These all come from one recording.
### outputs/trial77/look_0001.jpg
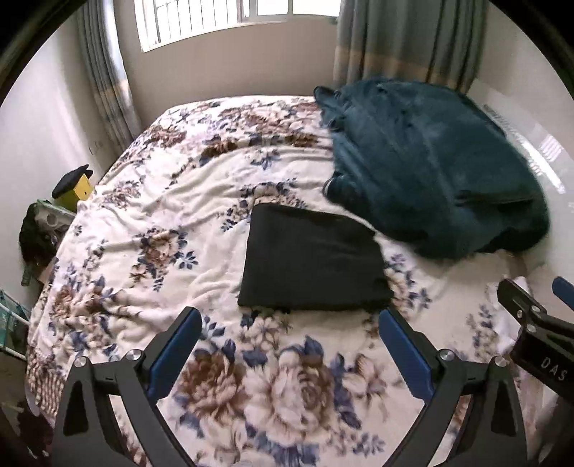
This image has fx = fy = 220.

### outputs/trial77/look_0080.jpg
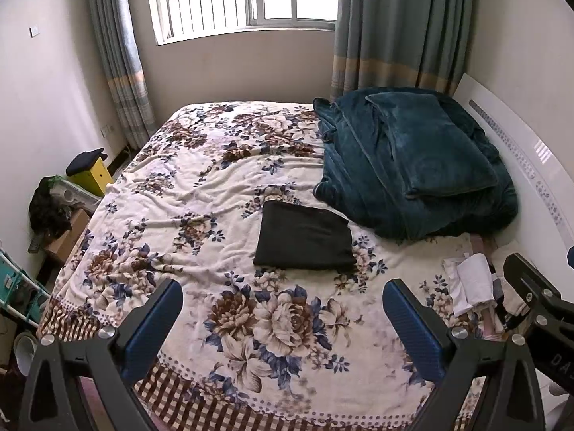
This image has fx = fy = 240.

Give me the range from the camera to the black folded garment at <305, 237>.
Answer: About 0.756 m.
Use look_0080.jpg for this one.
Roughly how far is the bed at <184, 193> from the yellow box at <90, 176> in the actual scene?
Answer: About 1.057 m.
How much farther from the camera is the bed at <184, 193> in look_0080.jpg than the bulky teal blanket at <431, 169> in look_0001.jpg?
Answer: 0.473 m.
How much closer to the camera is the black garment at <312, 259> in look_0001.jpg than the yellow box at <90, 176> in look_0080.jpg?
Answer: 0.888 m.
